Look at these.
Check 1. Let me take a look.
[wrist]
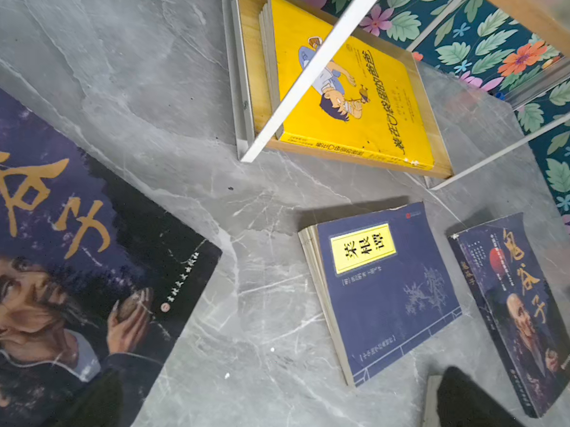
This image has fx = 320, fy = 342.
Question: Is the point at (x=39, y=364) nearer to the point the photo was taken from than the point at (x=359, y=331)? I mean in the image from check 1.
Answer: yes

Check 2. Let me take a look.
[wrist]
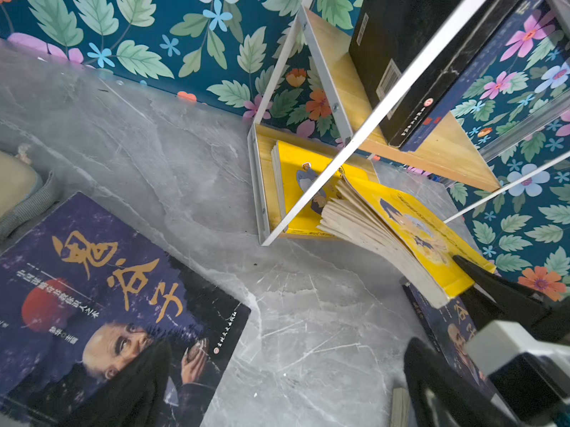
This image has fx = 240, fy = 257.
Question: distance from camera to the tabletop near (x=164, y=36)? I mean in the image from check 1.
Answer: around 0.304 metres

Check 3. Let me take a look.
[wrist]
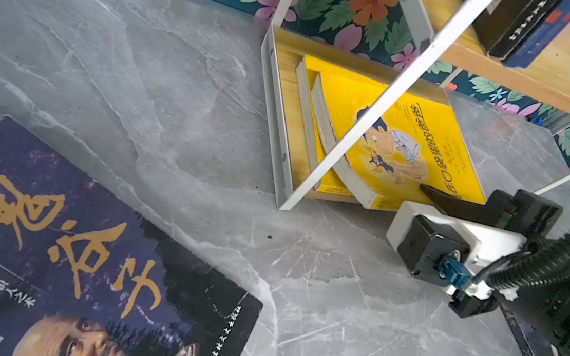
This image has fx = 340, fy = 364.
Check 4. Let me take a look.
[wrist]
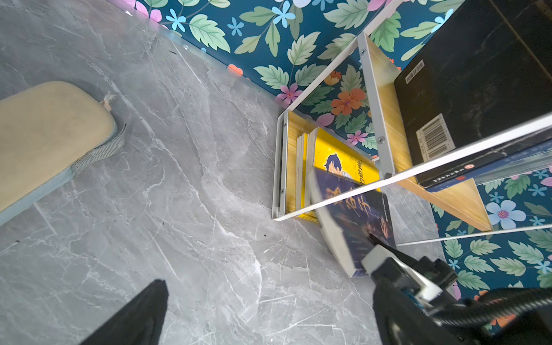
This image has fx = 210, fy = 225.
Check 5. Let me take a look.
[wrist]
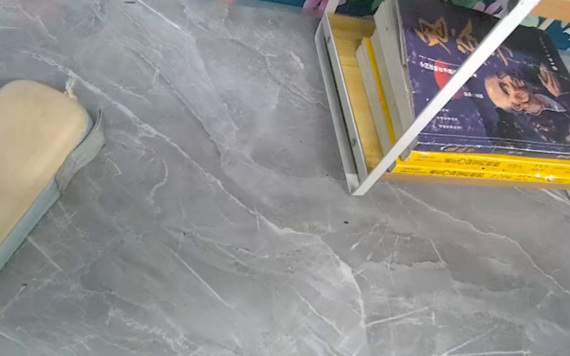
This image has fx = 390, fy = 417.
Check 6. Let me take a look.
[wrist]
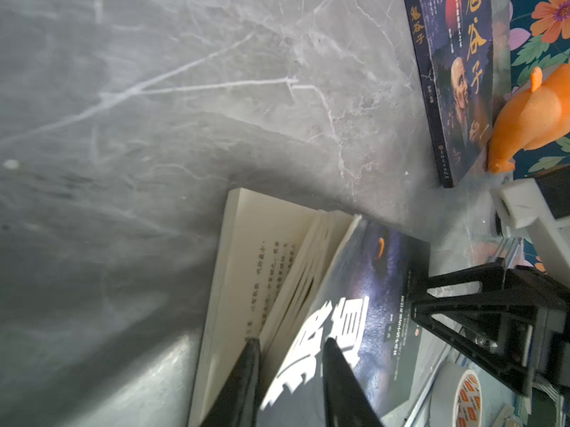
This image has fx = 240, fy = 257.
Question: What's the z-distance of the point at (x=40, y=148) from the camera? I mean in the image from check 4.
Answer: around 0.178 metres

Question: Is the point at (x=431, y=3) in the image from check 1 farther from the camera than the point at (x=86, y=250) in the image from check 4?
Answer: yes

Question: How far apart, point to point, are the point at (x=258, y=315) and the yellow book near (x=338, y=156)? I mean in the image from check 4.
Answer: around 0.273 metres

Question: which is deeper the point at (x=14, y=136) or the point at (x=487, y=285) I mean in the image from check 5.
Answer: the point at (x=487, y=285)

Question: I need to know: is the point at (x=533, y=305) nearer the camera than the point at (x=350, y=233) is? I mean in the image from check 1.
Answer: no

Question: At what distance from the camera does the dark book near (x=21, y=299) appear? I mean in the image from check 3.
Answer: around 0.211 metres

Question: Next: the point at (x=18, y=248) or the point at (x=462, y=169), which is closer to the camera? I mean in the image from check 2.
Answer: the point at (x=18, y=248)

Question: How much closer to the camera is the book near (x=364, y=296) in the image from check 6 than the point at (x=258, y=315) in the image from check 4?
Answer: 0.126 metres

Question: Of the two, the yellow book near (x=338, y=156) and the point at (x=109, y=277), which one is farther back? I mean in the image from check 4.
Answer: the yellow book near (x=338, y=156)

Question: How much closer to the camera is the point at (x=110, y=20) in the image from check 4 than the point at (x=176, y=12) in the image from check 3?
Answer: 0.095 metres

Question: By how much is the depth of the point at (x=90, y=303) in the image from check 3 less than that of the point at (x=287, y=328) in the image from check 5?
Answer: 0.078 metres

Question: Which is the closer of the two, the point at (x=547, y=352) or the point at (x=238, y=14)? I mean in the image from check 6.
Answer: the point at (x=238, y=14)

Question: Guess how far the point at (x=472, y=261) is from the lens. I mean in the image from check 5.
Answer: around 0.392 metres

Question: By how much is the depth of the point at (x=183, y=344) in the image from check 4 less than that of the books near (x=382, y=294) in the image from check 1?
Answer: 0.096 metres

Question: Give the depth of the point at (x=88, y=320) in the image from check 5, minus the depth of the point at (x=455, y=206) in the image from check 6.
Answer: -0.050 metres

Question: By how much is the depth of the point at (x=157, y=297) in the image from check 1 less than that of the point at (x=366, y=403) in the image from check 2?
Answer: 0.103 metres

